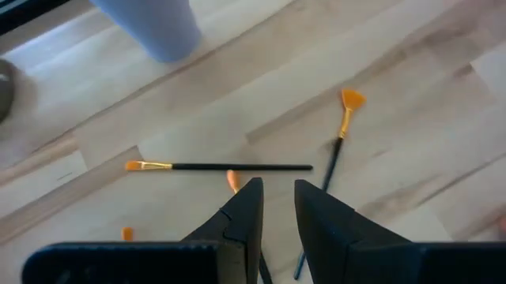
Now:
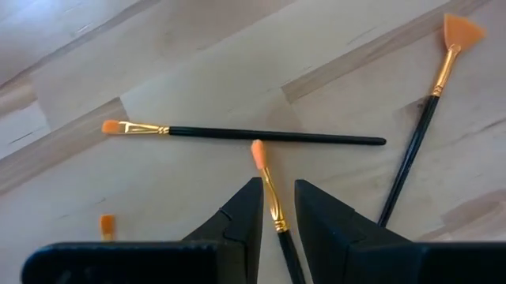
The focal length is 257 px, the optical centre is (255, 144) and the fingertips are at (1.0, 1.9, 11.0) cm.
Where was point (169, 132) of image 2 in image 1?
[172, 168]
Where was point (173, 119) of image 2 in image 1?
[175, 158]
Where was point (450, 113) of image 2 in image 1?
[351, 148]
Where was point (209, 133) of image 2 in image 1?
[199, 167]
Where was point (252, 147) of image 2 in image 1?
[227, 174]
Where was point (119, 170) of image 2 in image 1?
[137, 195]
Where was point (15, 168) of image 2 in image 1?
[60, 197]
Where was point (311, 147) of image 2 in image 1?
[265, 173]
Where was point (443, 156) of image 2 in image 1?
[349, 176]
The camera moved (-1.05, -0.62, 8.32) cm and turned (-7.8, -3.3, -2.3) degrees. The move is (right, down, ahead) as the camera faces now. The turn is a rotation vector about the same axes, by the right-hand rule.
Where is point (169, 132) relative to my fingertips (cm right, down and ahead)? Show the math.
Same point in image 1: (172, 168)
Lens distortion: small
Corrected for the turn = (172, 168) rotated by (7.8, 3.3, 2.3) degrees = (188, 130)
Disparity in x = 188 - 169 = 19 px
Pixels from centre = 188 - 255 = -67 px
Depth = (focal length * move right - pixels from centre * move ahead) / disparity = (257 * (-1.05) - (-67) * 8.32) / 19 = (-269.85 - (-557.44)) / 19 = 287.59 / 19 = 15.1 cm
Right of the camera = (x - centre x) * depth / focal length = (169 - 255) * 15.1 / 257 = -5.1 cm
Down from the camera = (y - centre y) * depth / focal length = (132 - 144) * 15.1 / 257 = -0.7 cm
From the fingertips = (right, down, depth) - fingertips = (-5.1, -0.7, 15.1) - (1.0, 1.9, 11.0) = (-6.1, -2.6, 4.1) cm
Is that point where the fingertips would close? no
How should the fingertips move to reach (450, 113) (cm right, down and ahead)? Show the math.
Same point in image 1: (351, 148)
Lens distortion: small
Corrected for the turn = (351, 148) rotated by (7.8, 3.3, 2.3) degrees = (369, 117)
Disparity in x = 369 - 450 = -81 px
Pixels from centre = 369 - 255 = 114 px
Depth = (focal length * move right - pixels from centre * move ahead) / disparity = (257 * (-1.05) - 114 * 8.32) / (-81) = (-269.85 - 948.48) / (-81) = -1218.33 / (-81) = 15.0 cm
Right of the camera ~ 11.5 cm
Down from the camera ~ -1.9 cm
From the fingertips = (right, down, depth) - fingertips = (11.5, -1.9, 15.0) - (1.0, 1.9, 11.0) = (10.5, -3.8, 4.0) cm
Is that point where the fingertips would close? no
